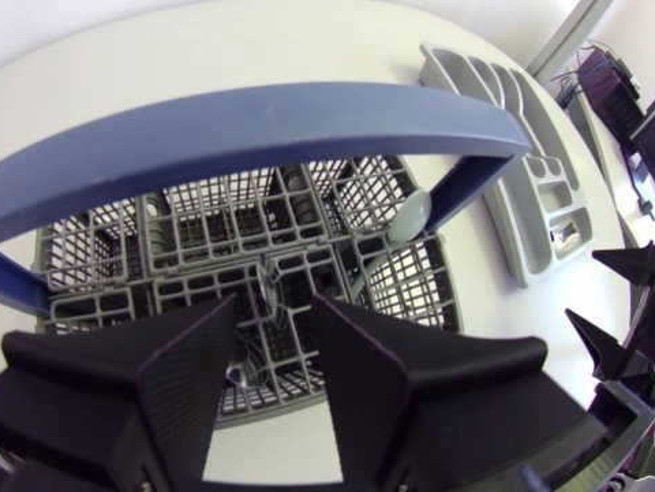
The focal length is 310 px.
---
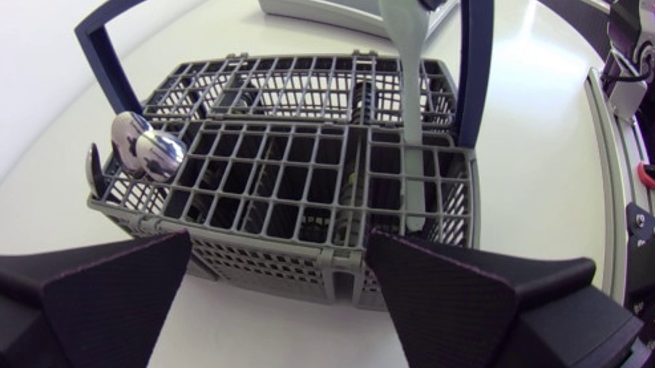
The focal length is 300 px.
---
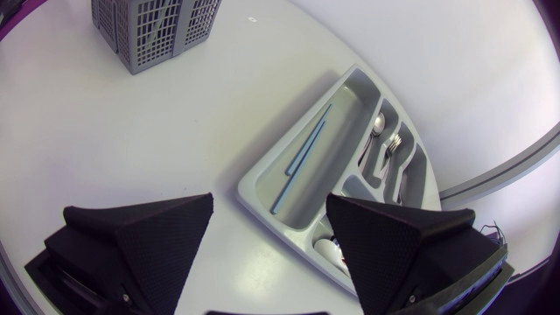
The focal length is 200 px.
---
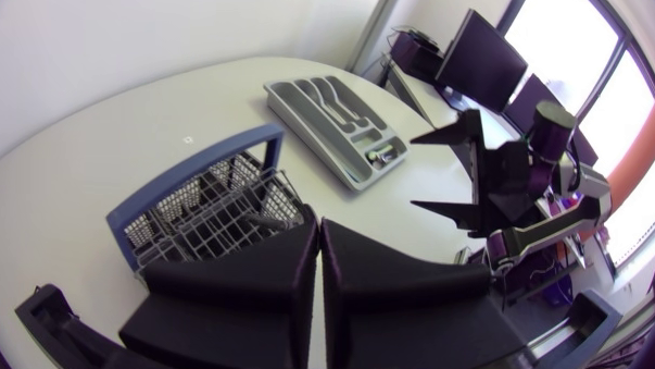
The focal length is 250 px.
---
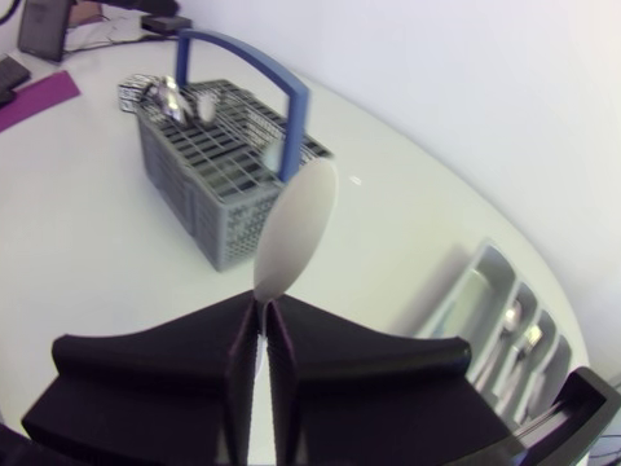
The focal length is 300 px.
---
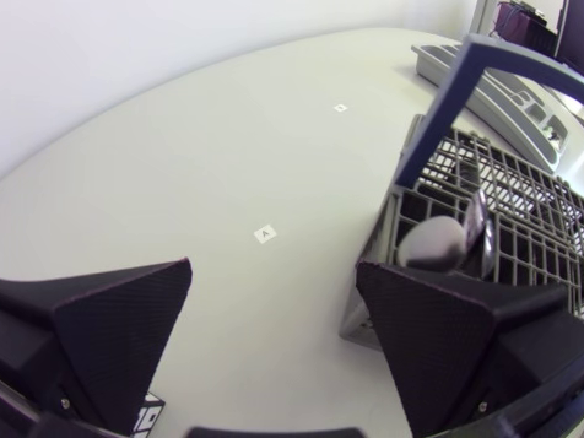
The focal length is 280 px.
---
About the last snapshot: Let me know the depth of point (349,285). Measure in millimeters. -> 236 millimetres
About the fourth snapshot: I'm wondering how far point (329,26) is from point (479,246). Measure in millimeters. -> 1088 millimetres
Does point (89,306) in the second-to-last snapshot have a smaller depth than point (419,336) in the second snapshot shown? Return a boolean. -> false
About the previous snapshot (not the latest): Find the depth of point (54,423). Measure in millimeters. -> 24 millimetres
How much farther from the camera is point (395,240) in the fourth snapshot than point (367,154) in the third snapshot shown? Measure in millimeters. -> 177 millimetres
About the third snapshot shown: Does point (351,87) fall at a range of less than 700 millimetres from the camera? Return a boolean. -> true
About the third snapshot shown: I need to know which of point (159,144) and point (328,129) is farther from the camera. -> point (328,129)
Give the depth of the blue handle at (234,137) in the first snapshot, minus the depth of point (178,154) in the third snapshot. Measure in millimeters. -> -151 millimetres
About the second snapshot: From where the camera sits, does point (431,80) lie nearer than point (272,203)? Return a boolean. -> false
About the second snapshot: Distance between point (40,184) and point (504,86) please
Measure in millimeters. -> 711 millimetres
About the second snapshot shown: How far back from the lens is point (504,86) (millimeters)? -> 351 millimetres
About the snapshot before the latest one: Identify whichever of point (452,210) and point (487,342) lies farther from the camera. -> point (452,210)
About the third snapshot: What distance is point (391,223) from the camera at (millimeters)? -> 51 millimetres
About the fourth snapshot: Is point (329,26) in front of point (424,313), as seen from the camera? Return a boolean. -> false
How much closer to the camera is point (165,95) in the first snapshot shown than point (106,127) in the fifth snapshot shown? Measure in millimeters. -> 133 millimetres
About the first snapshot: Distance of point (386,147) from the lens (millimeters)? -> 61 millimetres
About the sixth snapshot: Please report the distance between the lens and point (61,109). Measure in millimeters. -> 332 millimetres
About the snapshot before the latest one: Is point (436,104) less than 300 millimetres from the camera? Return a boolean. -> false
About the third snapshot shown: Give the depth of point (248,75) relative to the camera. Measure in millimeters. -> 290 millimetres
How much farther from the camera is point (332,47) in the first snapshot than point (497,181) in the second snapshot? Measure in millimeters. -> 118 millimetres
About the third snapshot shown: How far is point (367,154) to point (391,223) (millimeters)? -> 307 millimetres
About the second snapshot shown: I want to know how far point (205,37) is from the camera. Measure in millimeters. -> 500 millimetres
